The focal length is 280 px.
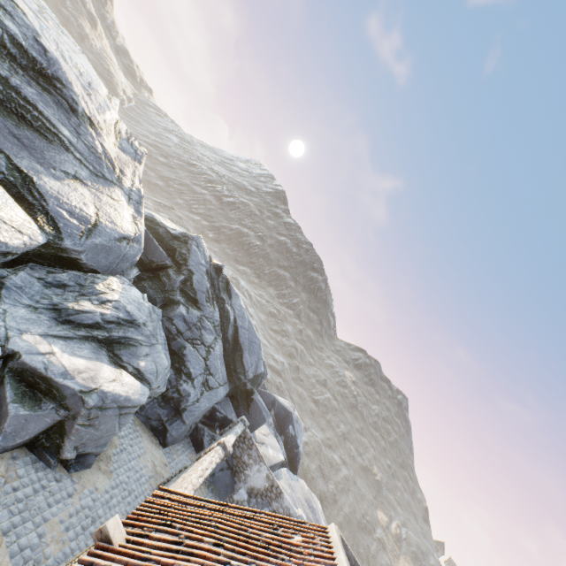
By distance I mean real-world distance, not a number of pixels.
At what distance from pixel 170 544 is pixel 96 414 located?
5.07m

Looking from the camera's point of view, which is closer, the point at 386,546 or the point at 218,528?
the point at 218,528

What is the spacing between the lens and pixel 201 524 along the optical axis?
19.1 ft

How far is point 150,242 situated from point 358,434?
7629 centimetres

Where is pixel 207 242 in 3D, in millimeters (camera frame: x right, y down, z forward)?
(-20590, -10957, 77062)

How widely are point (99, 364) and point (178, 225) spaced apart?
205ft

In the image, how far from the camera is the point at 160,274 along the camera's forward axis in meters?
17.8

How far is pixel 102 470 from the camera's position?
9758 mm

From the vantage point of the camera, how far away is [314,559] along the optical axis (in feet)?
17.7

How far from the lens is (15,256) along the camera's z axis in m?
7.72

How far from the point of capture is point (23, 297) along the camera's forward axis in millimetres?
8711

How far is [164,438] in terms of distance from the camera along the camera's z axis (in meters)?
14.0

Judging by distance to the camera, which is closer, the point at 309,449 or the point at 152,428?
the point at 152,428

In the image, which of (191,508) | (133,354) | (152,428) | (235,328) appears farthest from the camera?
(235,328)

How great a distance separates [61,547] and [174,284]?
12227mm

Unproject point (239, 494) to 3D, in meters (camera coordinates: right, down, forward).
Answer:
(-2.52, 12.21, 16.31)

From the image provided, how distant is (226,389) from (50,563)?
36.7ft

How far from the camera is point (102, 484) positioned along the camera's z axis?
9.41 metres

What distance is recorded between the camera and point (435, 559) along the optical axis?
2751 inches

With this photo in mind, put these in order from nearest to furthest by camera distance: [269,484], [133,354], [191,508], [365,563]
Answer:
[191,508] < [133,354] < [269,484] < [365,563]

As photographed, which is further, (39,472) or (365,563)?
(365,563)

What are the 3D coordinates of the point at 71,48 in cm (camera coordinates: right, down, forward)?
(-950, -1053, 1269)

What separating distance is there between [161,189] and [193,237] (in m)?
65.9
